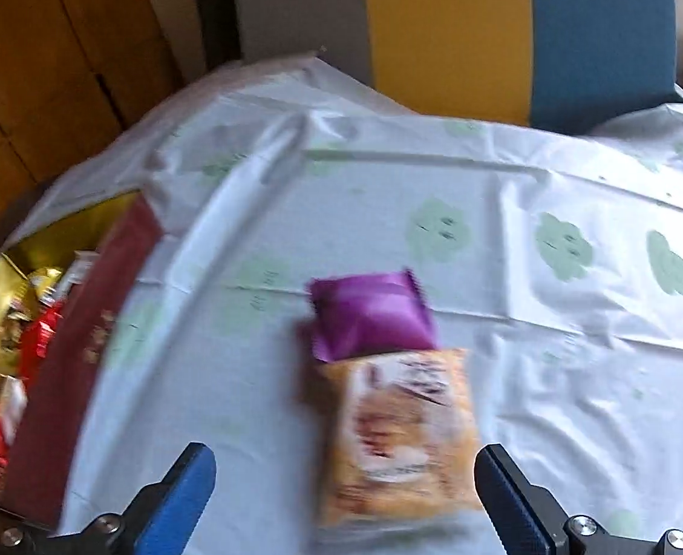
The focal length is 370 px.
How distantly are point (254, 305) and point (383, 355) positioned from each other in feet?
0.318

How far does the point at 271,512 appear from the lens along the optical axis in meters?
0.141

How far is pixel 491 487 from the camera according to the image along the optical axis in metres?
0.087

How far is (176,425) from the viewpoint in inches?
7.00

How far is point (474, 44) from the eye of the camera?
2.217ft

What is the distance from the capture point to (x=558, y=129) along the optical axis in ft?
2.322

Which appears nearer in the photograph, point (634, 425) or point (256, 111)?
point (634, 425)

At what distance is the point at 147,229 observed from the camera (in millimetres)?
278

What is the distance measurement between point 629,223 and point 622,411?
0.168 m

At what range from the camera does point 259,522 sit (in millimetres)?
138

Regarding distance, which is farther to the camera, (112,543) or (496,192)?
(496,192)

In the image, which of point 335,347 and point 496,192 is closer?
point 335,347

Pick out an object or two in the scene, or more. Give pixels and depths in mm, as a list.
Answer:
- purple packet (374, 315): 175 mm
- orange packet (401, 436): 139 mm

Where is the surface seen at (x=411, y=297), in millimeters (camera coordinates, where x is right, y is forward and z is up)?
(36, 188, -10)

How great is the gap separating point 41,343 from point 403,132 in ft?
1.203

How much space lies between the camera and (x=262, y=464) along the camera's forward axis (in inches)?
6.20

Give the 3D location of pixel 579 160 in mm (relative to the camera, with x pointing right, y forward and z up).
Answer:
(225, 294, 123)

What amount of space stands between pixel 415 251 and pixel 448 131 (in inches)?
6.99
